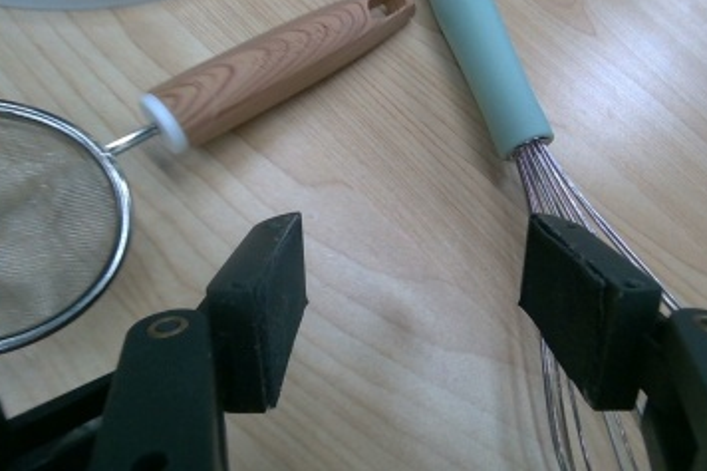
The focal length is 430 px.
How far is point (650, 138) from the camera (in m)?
0.211
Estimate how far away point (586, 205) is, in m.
0.176
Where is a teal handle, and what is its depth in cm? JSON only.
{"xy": [469, 16], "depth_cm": 17.8}
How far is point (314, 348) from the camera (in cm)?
14.7
